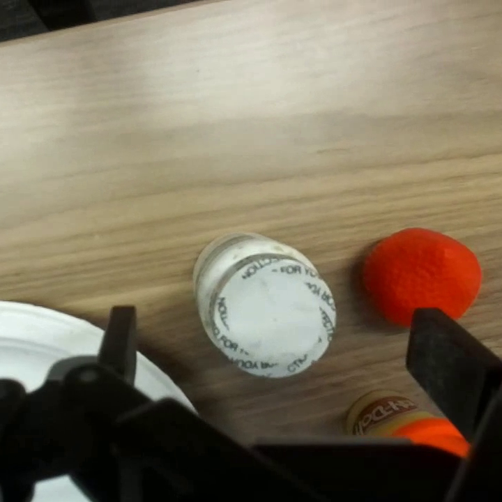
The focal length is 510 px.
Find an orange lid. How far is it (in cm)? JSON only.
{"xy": [434, 433], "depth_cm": 19.8}
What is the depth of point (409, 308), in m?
0.211
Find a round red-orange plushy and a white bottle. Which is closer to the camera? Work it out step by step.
Round red-orange plushy: at (422, 272), depth ~ 20.5 cm
White bottle: at (267, 309), depth ~ 16.2 cm
Depths: 16.2 < 20.5
Answer: white bottle
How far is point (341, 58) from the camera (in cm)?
23.7
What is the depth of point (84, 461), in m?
0.115
